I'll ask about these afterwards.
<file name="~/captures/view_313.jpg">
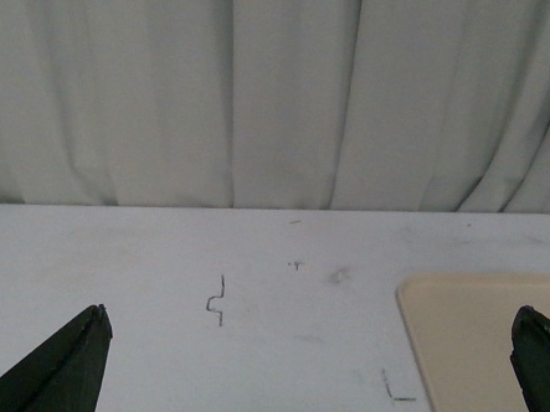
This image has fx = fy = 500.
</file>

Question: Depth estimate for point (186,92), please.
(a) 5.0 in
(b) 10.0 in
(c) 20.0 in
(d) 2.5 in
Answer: c

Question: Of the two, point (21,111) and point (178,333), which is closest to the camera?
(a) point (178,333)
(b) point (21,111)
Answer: a

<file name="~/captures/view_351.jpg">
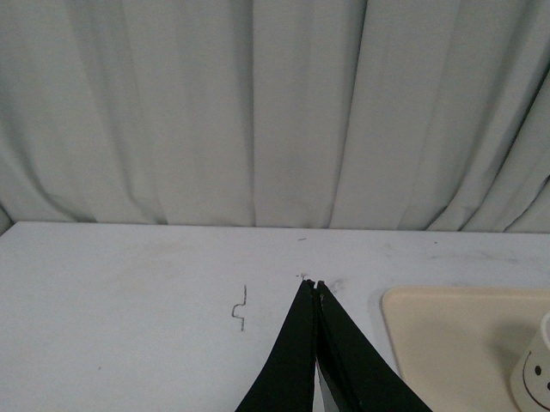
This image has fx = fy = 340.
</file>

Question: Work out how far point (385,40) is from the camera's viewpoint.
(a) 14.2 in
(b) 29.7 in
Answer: a

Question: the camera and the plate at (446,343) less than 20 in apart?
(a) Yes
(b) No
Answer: a

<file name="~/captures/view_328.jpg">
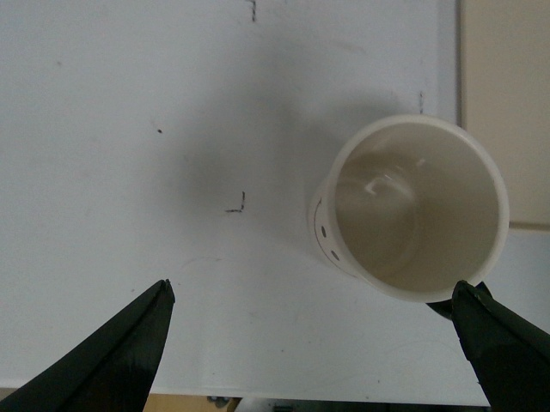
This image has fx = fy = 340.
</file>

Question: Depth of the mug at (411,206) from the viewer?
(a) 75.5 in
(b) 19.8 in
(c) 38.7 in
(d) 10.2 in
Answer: d

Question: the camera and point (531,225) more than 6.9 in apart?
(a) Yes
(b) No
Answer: a

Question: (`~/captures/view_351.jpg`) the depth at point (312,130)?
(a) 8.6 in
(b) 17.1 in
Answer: b

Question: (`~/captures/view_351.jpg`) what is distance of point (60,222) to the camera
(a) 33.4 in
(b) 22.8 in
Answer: b

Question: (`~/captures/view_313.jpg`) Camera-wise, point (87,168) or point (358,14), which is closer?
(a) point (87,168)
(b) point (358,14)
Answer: b

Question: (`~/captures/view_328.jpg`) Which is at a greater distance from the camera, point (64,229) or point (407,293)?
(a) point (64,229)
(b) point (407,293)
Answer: a

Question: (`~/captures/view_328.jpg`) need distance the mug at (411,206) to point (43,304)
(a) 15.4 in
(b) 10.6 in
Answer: b

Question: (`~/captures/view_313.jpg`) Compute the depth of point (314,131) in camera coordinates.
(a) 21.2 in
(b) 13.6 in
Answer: a

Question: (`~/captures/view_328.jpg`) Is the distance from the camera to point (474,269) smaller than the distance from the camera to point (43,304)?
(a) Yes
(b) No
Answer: a

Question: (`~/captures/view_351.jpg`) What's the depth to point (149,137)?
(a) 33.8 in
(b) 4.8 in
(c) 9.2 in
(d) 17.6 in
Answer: d

